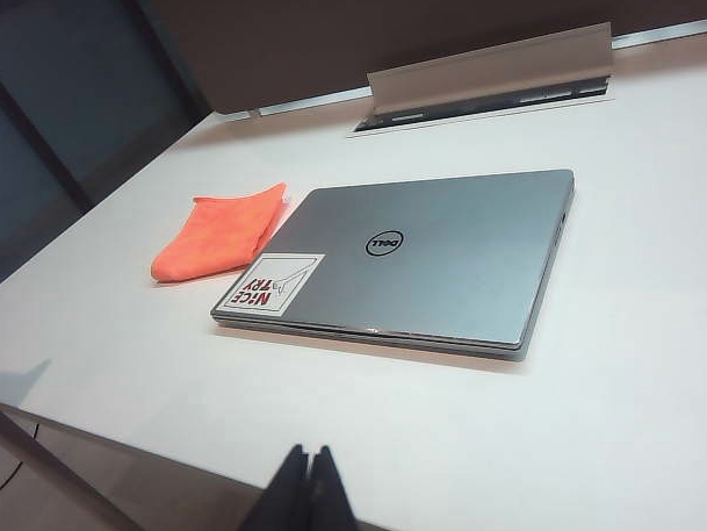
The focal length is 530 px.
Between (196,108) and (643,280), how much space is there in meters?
3.381

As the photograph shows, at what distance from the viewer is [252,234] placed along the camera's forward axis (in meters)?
0.669

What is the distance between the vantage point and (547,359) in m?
0.378

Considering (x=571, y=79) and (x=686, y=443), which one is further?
(x=571, y=79)

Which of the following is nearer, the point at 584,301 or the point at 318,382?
the point at 584,301

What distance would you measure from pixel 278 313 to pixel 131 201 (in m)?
0.608

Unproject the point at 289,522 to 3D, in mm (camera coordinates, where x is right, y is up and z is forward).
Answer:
(-10, -39, 81)

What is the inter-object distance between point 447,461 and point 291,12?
0.781 metres

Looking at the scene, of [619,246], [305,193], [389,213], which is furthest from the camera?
[305,193]

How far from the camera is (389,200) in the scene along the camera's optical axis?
59.5 cm

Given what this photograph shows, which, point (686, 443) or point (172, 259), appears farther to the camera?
point (172, 259)

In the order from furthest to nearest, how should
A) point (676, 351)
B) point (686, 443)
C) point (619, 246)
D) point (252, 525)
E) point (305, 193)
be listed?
point (305, 193) → point (619, 246) → point (676, 351) → point (686, 443) → point (252, 525)

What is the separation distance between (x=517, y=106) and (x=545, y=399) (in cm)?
48.2

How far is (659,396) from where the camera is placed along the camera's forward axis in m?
0.326

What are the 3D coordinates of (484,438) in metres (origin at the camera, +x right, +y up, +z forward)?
(0.087, -0.114, 0.348)

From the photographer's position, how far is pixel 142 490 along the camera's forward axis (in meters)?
1.388

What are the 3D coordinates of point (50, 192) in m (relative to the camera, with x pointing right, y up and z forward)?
(-1.570, 0.380, 2.775)

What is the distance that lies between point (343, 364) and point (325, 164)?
0.421 meters

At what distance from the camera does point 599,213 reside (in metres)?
0.480

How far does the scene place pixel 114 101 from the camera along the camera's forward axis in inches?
115.58

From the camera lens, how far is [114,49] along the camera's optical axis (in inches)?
114.61

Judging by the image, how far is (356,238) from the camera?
21.99 inches

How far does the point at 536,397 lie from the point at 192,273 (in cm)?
45.3
